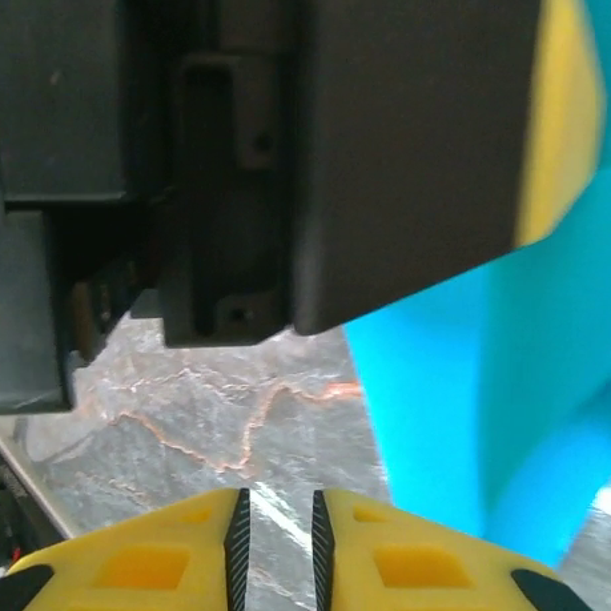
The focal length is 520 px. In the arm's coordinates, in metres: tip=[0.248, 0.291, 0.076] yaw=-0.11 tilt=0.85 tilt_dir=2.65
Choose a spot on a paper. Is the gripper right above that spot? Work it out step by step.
Paper: pixel (515, 386)
Going straight down, the gripper lands at: (450, 424)
Error right in the picture: about 0.017 m
Error up in the picture: about 0.014 m
Picture right, in the arm's axes = (cos(yaw), sin(yaw)) = (cos(-0.11), sin(-0.11)) = (0.994, -0.110)
Picture up, in the arm's axes = (-sin(yaw), cos(yaw)) = (0.110, 0.994)
Move = error right * picture right + error up * picture up = 0.017 * (0.994, -0.110) + 0.014 * (0.110, 0.994) = (0.018, 0.012) m
Target = tip + move = (0.248, 0.291) + (0.018, 0.012) = (0.266, 0.303) m
Length of the move = sqrt(0.018^2 + 0.012^2) = 0.022 m
Lined up (within 0.02 m)? 0.022 >= 0.02, so no
